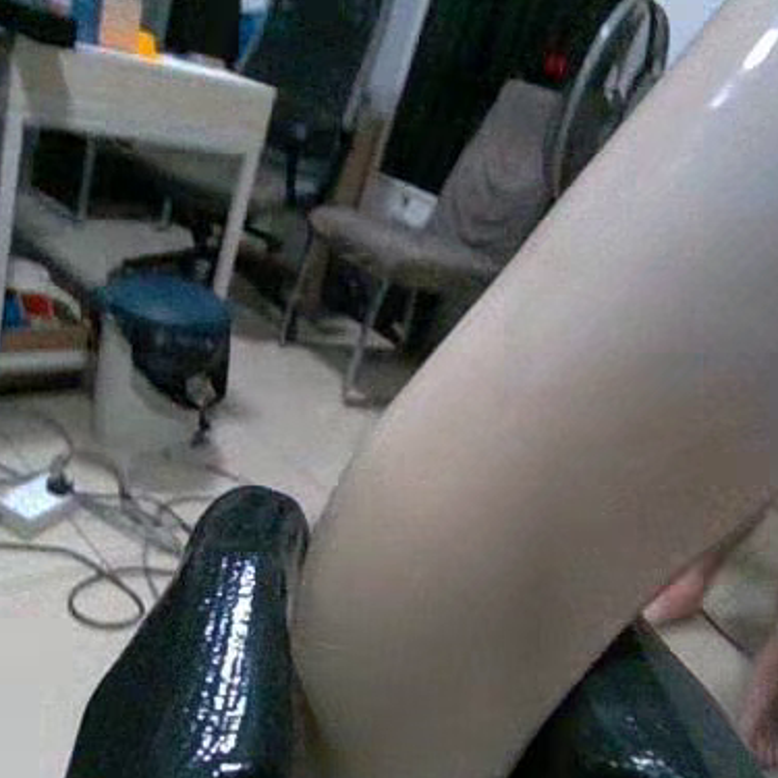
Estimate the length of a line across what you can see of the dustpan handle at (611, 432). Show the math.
Physical size ~ 2.5 cm
Edges: (469, 313), (728, 530)
Size in the image = sqrt((728 - 469)**2 + (530 - 313)**2) = 338 px
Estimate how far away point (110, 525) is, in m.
1.233
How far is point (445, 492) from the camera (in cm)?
6.0
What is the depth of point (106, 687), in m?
0.063
